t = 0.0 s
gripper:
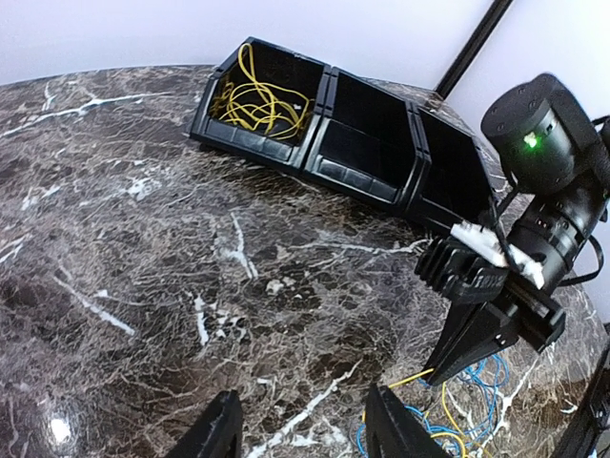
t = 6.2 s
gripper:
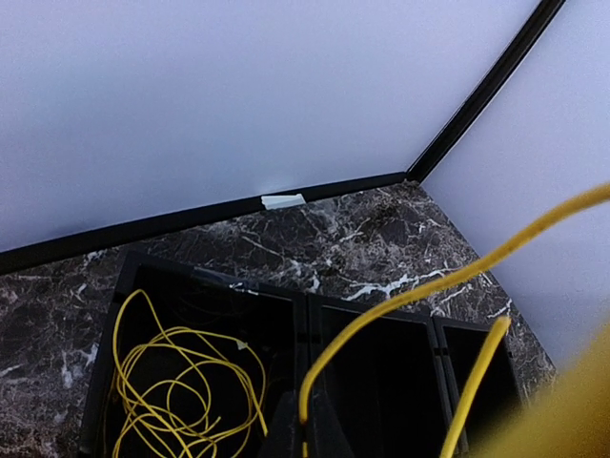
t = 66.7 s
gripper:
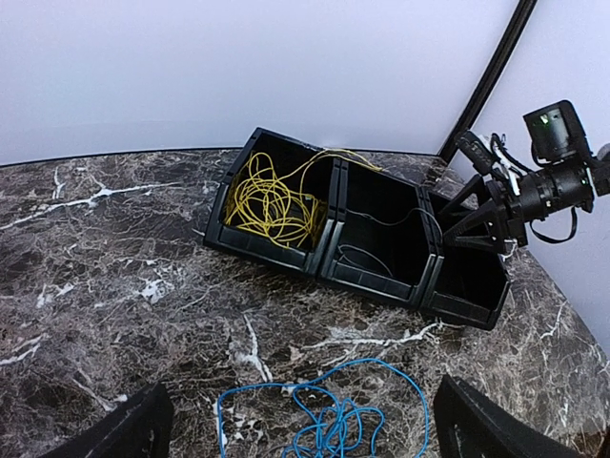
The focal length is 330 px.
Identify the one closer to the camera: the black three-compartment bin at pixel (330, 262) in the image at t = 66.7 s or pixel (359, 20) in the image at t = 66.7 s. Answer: the black three-compartment bin at pixel (330, 262) in the image at t = 66.7 s
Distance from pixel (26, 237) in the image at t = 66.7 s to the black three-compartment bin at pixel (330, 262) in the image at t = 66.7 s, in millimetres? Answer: approx. 343 mm
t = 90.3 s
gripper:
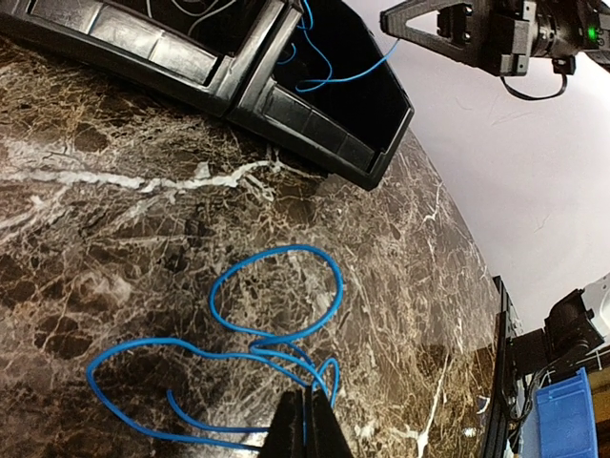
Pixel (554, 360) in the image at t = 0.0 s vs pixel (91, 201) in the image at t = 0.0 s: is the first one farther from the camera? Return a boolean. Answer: true
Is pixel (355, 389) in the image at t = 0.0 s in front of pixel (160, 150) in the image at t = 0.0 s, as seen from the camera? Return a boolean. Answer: true
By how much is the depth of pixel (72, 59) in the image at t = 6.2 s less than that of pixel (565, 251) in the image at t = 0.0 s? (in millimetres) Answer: 23 mm
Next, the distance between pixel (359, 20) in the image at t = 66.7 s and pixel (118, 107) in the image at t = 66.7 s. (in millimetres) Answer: approx. 408 mm
